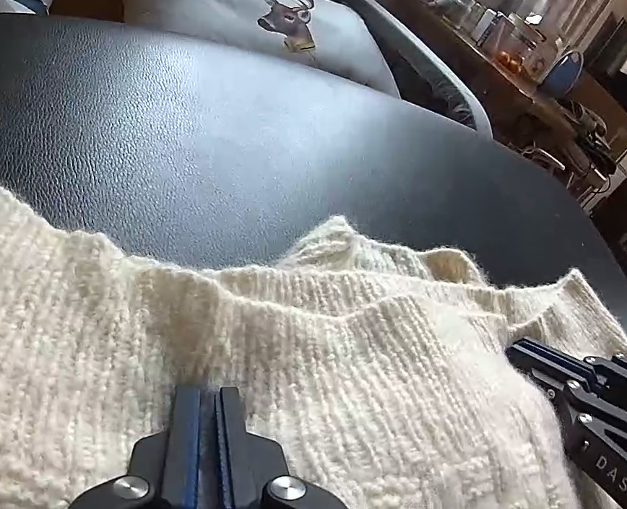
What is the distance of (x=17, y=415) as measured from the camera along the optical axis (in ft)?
0.32

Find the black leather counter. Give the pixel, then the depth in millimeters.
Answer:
(213,118), 254 millimeters

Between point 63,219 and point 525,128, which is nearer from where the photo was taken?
point 63,219

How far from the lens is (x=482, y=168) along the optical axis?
1.502 ft

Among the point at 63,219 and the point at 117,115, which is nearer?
the point at 63,219

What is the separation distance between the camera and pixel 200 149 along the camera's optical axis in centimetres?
22.9

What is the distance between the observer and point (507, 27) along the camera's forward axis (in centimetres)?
112.0

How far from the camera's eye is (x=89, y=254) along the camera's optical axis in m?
0.14

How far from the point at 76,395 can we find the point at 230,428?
0.156 feet

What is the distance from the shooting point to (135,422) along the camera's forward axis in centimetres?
11.4

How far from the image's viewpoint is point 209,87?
27.6cm

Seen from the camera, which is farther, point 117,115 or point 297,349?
point 117,115

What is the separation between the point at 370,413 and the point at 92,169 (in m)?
0.16

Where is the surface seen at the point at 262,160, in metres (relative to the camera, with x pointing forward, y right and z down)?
(0.251, -0.028, -0.054)

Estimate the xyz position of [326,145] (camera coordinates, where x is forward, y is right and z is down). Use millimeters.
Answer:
(301, 11, -74)

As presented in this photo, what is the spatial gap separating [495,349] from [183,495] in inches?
7.01

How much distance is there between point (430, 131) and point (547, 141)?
1120 mm

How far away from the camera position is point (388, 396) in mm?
151
